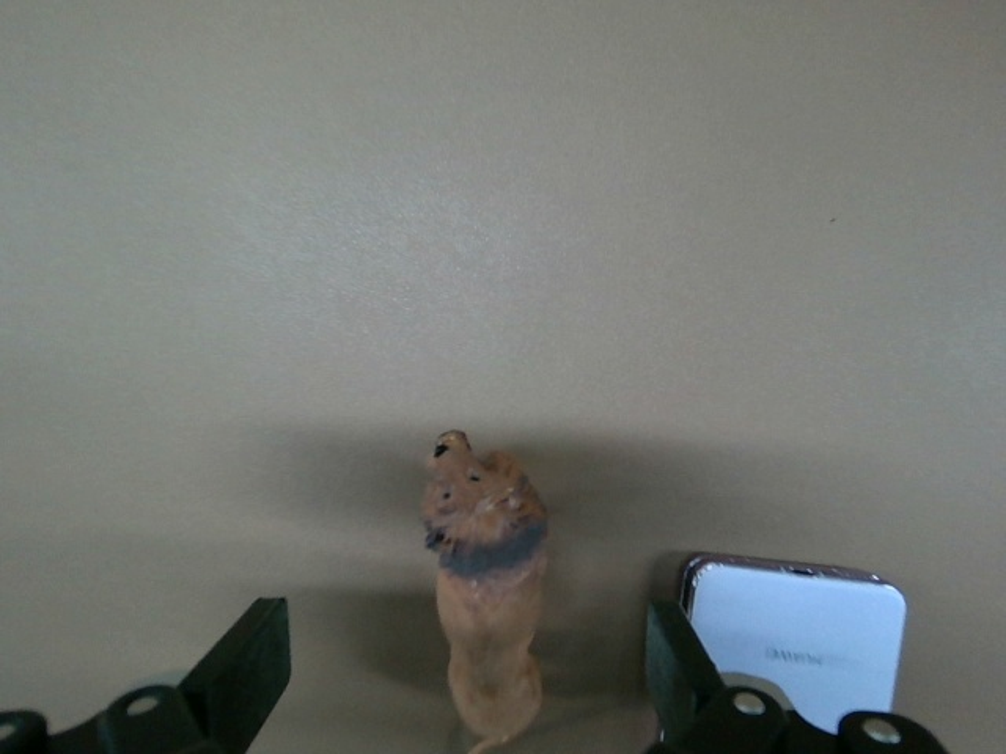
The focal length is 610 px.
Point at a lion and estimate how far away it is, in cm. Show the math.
Pixel: (481, 605)
Endpoints: (436, 592), (543, 592)
Span in the image = 543 - 436 = 107 px
True span ≈ 3.1 cm
Distance from the camera = focal length × true span / span in the image = 610 × 3.1 / 107 = 17.7 cm
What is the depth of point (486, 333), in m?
0.215
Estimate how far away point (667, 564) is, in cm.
22.2
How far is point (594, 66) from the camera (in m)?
0.212
